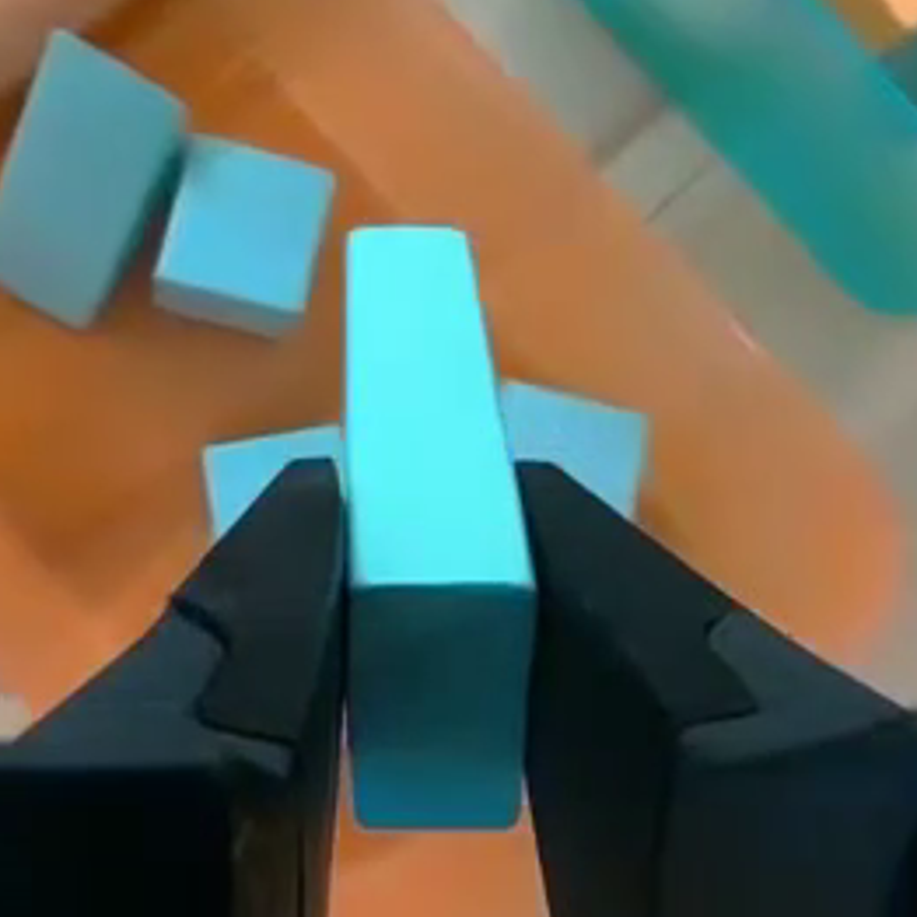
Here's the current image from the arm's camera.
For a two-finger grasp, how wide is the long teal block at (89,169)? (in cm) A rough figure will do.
Maybe 3 centimetres.
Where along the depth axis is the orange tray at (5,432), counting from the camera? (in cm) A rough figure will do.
About 24 centimetres from the camera.
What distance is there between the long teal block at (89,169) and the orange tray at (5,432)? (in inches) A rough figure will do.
Straight line: 2 inches.
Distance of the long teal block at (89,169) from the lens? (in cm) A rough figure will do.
22 centimetres from the camera.
